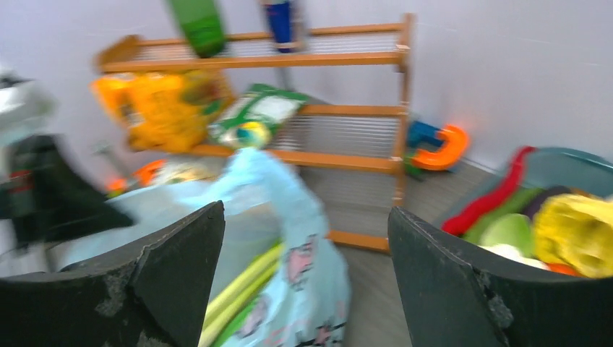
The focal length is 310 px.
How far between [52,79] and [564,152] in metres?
0.896

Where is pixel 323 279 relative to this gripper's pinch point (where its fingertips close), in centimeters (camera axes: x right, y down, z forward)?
(1.8, 9.0, 16.8)

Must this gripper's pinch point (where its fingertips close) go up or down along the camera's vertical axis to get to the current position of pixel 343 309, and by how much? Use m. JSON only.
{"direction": "down", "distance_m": 0.140}

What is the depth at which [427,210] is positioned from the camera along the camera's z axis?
54.8 cm

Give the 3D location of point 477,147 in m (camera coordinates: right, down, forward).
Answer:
(0.328, -0.053, 0.603)

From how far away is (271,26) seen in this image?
1.288 ft

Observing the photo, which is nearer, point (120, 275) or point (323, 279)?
point (120, 275)

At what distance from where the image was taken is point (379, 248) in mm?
486

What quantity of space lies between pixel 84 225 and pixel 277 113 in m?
0.315

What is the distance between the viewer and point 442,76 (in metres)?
0.577

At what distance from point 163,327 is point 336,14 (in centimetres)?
71.3

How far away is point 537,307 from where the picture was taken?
2.02 inches

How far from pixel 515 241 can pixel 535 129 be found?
251 mm

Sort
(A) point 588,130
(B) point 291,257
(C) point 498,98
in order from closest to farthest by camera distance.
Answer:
(B) point 291,257
(A) point 588,130
(C) point 498,98

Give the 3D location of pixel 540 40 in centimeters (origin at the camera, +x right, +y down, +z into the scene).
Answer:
(32.6, -18.9, 43.4)

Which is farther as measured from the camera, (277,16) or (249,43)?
(249,43)

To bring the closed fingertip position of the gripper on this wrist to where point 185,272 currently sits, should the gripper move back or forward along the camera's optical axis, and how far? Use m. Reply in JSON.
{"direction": "back", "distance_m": 0.046}

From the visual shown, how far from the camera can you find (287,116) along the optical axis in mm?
528

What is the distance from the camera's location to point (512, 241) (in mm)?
360

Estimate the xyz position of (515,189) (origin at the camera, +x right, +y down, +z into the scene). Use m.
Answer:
(0.297, 0.021, 0.446)

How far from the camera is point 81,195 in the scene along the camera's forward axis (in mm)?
307

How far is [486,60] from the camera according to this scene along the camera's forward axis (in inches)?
19.79

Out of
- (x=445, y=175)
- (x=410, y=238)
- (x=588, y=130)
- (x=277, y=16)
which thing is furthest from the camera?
(x=445, y=175)

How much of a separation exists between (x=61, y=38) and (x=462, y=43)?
2.328ft

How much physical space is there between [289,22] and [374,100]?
1.326ft

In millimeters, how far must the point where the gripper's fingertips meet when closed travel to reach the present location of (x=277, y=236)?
370

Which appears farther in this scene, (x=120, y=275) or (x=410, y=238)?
(x=410, y=238)
